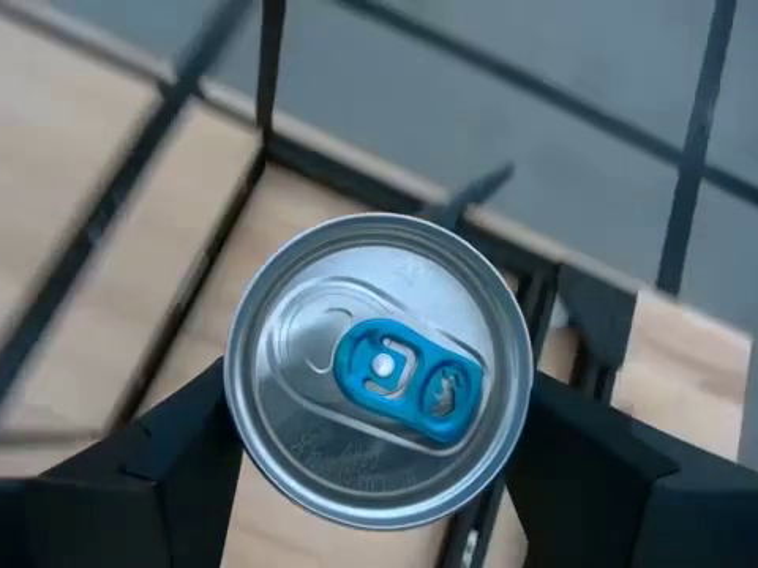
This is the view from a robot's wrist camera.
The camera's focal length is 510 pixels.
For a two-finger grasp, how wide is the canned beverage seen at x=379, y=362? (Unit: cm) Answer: 5.2
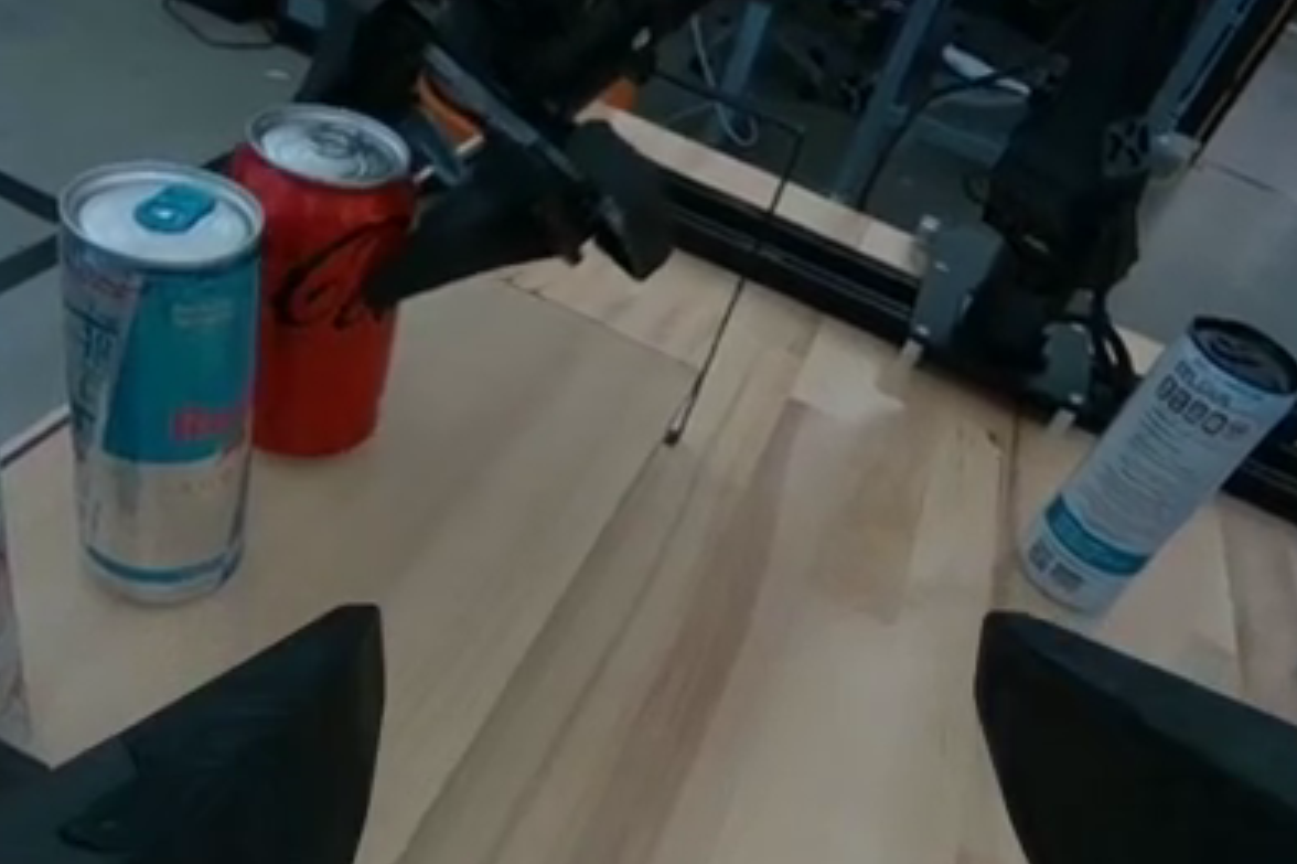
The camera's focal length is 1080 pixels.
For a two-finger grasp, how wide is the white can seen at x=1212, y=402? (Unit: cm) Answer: 5.5
